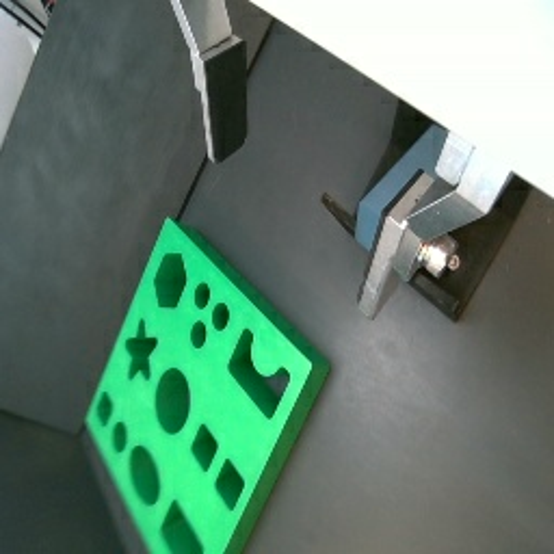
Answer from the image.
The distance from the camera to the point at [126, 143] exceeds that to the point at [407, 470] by 135 millimeters.
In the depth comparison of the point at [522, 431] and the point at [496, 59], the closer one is the point at [496, 59].
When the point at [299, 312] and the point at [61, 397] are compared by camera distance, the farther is the point at [61, 397].
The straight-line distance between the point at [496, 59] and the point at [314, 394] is 298 millimeters.
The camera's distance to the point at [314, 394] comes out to 335 millimeters.
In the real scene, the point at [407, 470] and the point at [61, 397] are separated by 474 millimeters, point to point.
